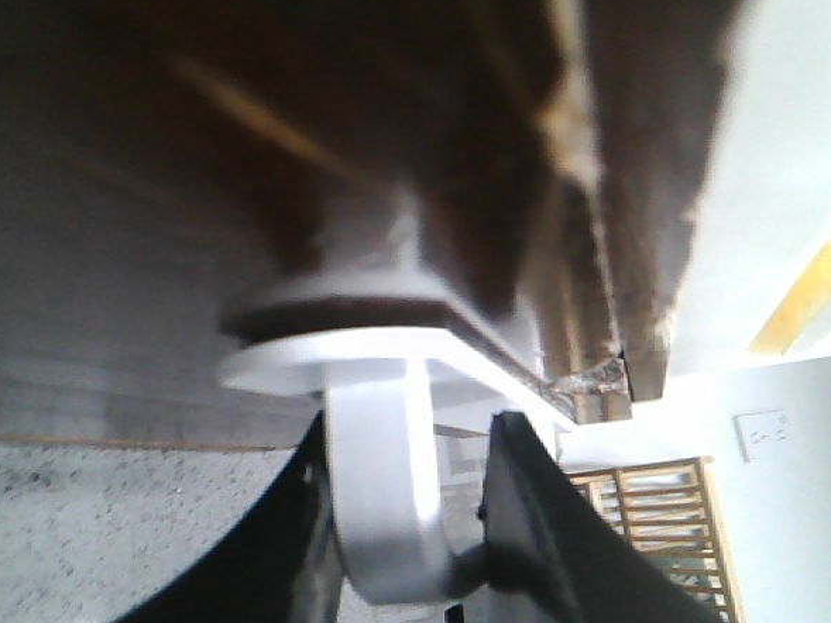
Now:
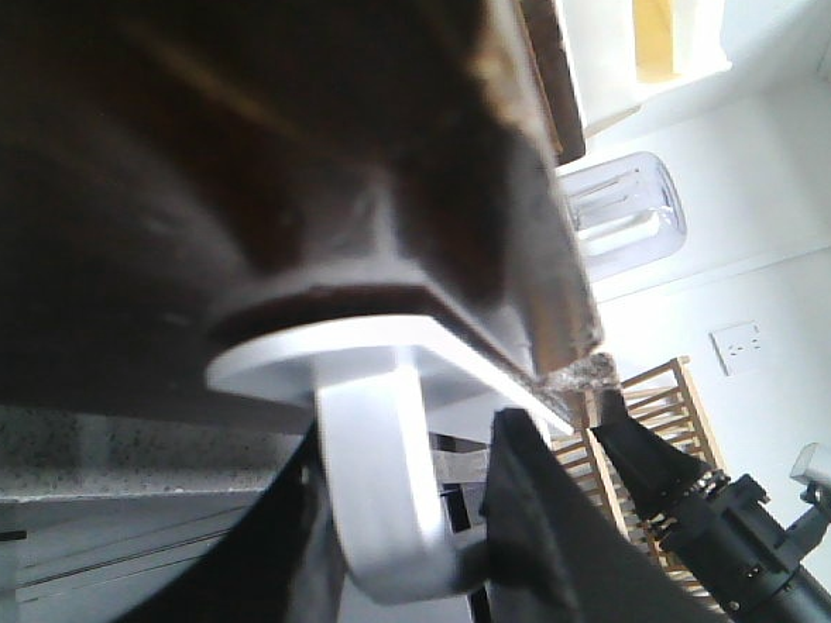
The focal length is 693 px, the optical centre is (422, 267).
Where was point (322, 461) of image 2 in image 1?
on the gripper
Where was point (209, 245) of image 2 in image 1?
moved
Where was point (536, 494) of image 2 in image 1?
on the gripper
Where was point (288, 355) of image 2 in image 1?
moved
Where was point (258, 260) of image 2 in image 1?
moved
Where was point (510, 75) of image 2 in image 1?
moved
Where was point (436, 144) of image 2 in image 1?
moved
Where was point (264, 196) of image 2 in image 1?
moved
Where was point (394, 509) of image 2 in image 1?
moved
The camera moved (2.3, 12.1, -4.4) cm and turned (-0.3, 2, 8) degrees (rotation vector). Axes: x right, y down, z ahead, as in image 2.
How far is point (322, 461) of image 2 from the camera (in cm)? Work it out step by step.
Same point in image 1: it moves with the camera, so can't triangulate
Estimated depth ≈ 9.4 cm
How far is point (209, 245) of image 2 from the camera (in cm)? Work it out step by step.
Same point in image 1: it moved, so can't triangulate
Estimated depth ≈ 7.2 cm
